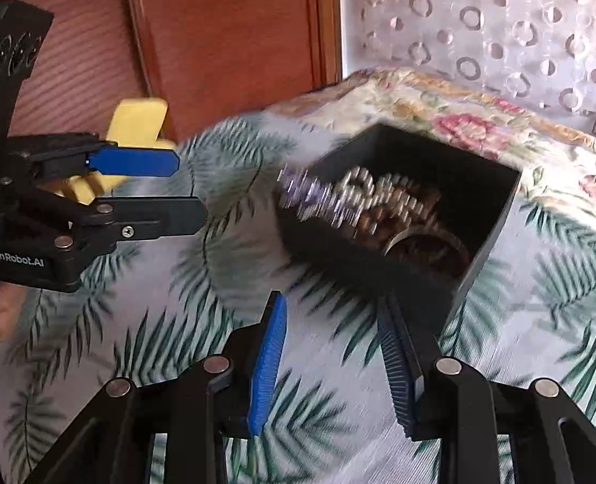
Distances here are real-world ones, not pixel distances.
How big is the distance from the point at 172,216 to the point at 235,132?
0.976 ft

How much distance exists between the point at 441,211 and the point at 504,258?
6.7cm

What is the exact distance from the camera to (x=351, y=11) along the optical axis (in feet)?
5.910

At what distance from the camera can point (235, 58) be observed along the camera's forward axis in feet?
3.053

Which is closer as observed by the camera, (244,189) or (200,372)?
(200,372)

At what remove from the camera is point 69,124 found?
659mm

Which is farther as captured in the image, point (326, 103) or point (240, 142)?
point (326, 103)

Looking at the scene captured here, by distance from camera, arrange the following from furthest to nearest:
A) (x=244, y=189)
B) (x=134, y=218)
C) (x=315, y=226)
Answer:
(x=244, y=189) → (x=315, y=226) → (x=134, y=218)

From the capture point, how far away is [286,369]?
182mm

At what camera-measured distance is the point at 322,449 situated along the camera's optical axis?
0.476 feet

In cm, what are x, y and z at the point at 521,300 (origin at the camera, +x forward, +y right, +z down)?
(18.3, 14.8, 4.2)

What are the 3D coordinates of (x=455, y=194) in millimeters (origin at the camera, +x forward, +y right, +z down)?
(238, 123, -36)

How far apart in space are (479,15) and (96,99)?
6.141 ft

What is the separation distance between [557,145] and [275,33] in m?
1.048

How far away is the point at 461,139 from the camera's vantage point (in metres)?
0.861

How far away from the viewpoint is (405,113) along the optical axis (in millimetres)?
1001

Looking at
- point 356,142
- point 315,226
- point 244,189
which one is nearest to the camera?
point 315,226

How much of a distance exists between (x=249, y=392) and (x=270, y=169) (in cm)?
27.8

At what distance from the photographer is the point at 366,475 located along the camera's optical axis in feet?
0.431

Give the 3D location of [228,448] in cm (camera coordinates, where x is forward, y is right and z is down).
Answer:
(15.1, -4.0, 11.1)

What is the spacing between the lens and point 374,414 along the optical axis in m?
0.154

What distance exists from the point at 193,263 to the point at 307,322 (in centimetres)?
10.5

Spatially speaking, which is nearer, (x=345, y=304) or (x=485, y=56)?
(x=345, y=304)
